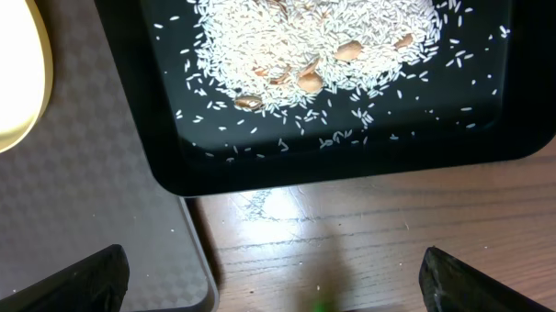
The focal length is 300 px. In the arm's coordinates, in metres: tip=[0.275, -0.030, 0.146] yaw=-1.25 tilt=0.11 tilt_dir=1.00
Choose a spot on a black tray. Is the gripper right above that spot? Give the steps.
Black tray: at (516, 116)
Spot straight below the gripper: (285, 142)
Gap right in the picture ≈ 0.162 m
Gap up in the picture ≈ 0.027 m
Picture right, in the arm's axes = (cos(yaw), sin(yaw)) = (cos(-1.25), sin(-1.25)) = (0.315, -0.949)
Picture up, in the arm's axes = (-sin(yaw), cos(yaw)) = (0.949, 0.315)
Move = gap right × picture right + gap up × picture up = 0.162 × (0.315, -0.949) + 0.027 × (0.949, 0.315) = (0.077, -0.145) m
Goal = tip + move = (0.275, -0.030) + (0.077, -0.145) = (0.352, -0.175) m
Distance to move = √(0.077² + (-0.145)²) = 0.164 m
Lined up (within 0.02 m)? 0.164 ≥ 0.02, so no
